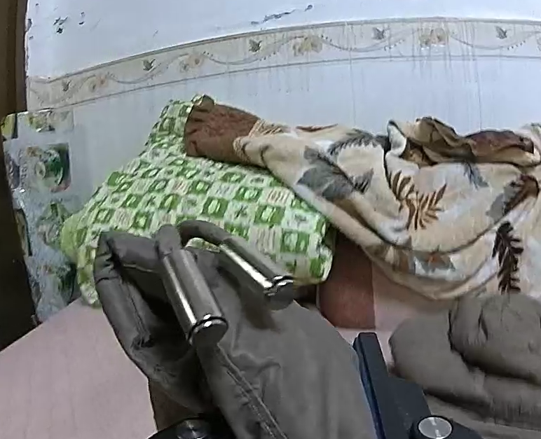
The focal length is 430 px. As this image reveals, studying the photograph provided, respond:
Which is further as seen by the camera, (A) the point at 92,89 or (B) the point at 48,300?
(A) the point at 92,89

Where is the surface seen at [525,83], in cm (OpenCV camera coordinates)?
(59.7, -33.2, 86.3)

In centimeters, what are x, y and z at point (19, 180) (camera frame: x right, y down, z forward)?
(-63.7, -10.2, 95.7)

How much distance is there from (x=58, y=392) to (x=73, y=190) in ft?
2.18

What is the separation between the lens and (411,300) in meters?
0.69

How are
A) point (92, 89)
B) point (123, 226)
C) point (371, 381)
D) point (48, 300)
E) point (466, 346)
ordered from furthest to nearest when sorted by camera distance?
point (92, 89) > point (48, 300) > point (123, 226) > point (466, 346) > point (371, 381)

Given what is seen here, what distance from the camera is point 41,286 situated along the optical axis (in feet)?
3.27

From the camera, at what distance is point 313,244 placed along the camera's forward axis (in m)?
0.65

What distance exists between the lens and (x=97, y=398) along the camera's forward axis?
510 millimetres

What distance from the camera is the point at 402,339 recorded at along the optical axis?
1.467 ft

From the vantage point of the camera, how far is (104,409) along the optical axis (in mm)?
485

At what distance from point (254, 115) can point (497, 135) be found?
51.8cm

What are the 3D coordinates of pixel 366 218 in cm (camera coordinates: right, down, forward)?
(15.3, -0.1, 67.8)

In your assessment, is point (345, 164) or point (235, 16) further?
point (235, 16)

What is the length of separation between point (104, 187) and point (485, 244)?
0.74 meters

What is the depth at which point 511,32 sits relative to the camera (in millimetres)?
850

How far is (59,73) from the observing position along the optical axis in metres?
1.16

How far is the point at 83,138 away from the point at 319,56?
0.70 m

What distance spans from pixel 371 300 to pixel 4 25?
1.21 metres

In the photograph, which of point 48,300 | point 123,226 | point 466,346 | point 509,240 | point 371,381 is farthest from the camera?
point 48,300

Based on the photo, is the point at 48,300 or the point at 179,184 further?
the point at 48,300

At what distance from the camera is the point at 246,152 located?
774 millimetres

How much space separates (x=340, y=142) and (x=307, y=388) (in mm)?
807
